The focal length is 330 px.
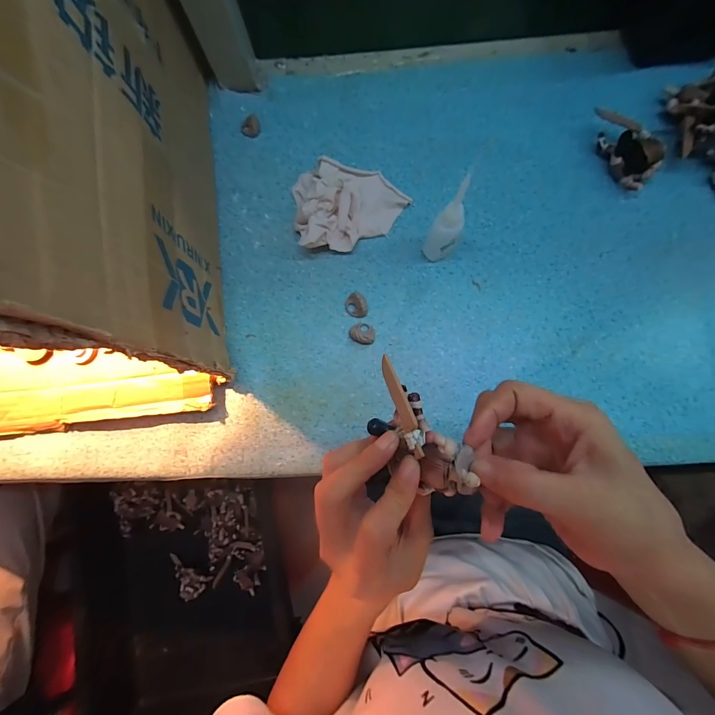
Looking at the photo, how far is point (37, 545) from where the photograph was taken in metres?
0.49

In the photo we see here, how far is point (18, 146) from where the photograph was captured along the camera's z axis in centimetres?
12.6

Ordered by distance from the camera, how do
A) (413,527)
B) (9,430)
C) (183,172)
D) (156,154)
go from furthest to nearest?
(9,430)
(183,172)
(156,154)
(413,527)

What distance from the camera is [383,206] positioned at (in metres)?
0.32

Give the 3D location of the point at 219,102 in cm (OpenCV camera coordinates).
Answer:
(-14.9, -27.4, 35.5)

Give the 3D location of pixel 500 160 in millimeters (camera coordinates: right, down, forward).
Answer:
(143, -197, 329)

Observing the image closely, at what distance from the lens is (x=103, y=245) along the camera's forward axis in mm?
162

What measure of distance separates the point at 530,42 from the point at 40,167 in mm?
459

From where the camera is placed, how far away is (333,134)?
13.52 inches

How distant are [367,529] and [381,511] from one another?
11 mm

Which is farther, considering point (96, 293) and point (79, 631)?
point (79, 631)

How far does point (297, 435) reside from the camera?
300 millimetres

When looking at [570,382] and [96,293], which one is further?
[570,382]

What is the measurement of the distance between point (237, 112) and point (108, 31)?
0.17 m

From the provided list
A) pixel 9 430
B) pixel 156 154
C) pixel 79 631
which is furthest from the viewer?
pixel 79 631

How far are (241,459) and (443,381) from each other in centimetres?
19.6

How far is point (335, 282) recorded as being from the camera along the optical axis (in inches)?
12.62

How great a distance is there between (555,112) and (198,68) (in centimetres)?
36.4

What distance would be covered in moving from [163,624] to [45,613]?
18.5 centimetres

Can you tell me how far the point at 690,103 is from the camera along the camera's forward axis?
0.981 feet

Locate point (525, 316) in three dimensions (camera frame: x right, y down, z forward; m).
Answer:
(0.157, -0.038, 0.307)

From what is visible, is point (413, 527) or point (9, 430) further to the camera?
point (9, 430)

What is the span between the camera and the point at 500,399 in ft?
0.57
